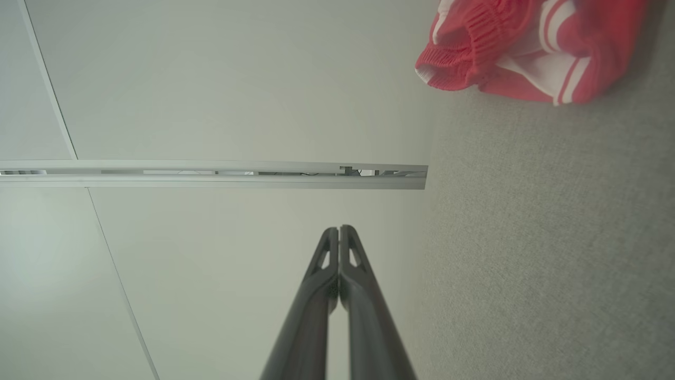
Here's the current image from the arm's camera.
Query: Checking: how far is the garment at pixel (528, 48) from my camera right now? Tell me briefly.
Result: About 16.2 centimeters from the camera.
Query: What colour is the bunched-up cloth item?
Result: It is red with white stripes and patches.
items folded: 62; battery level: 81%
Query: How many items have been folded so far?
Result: 62 items
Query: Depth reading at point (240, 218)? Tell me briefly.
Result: The camera is 65.0 centimeters from point (240, 218).
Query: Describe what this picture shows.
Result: A closed dark gripper points towards pale panels with a narrow gap between them, beside a grey textured surface with a crumpled red and white piece of clothing on it.
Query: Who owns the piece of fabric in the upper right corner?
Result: Can't tell from the photo.
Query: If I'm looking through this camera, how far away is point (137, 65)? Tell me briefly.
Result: That's 53.3 centimeters.
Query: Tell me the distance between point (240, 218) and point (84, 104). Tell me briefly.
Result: Close to 42.5 centimeters.
